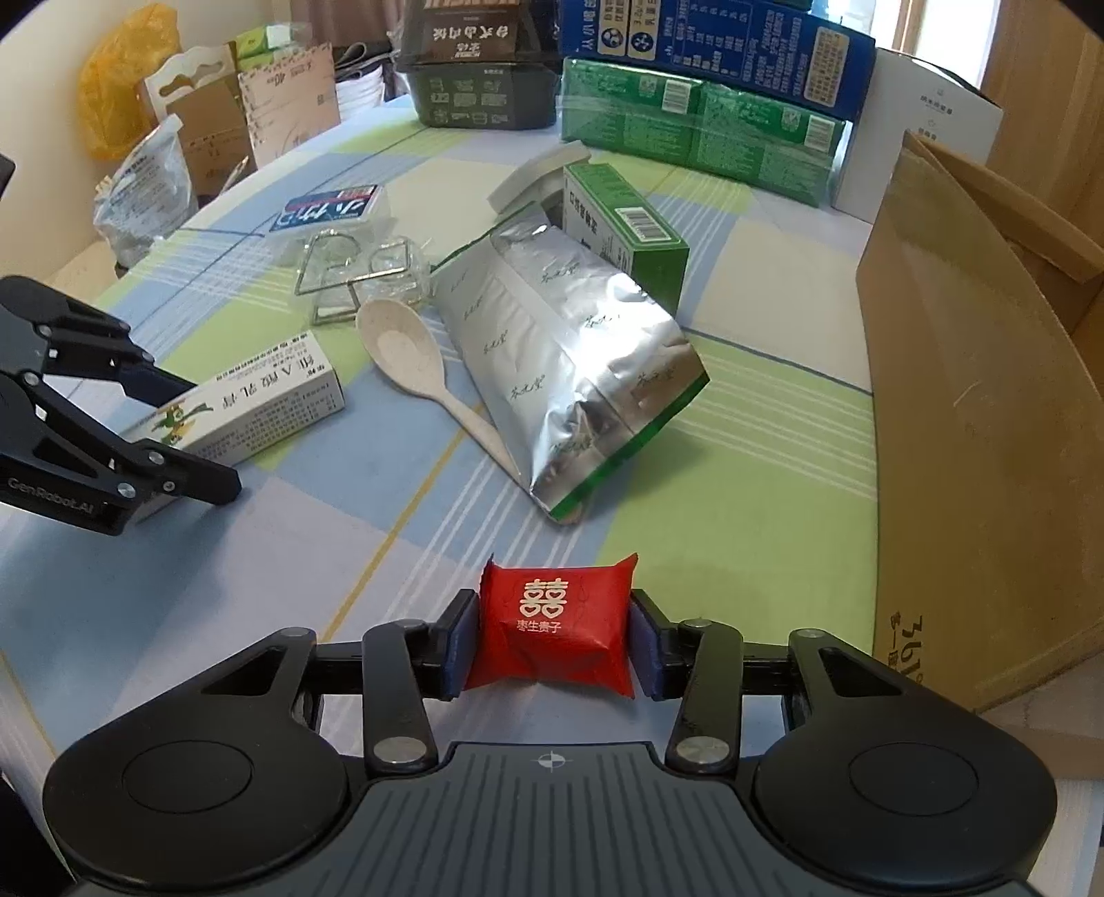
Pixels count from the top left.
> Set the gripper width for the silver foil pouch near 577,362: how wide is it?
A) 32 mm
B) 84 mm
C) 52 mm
B)
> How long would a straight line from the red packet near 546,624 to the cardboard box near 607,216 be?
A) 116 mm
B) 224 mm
B)
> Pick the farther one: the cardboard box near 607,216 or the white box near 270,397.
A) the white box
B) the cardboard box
B)
